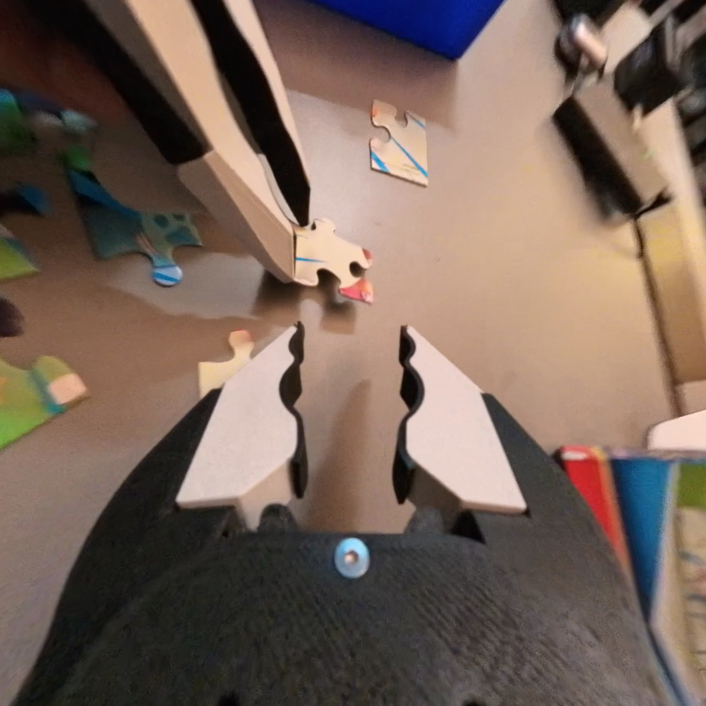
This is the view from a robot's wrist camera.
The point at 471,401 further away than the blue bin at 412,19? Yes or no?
No

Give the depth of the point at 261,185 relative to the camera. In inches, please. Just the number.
4.1

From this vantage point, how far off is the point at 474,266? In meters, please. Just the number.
0.227

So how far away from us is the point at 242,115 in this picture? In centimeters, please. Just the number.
12.6

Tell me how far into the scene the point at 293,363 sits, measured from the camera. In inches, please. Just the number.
4.1

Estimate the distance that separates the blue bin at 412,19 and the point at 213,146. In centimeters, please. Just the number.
25.4

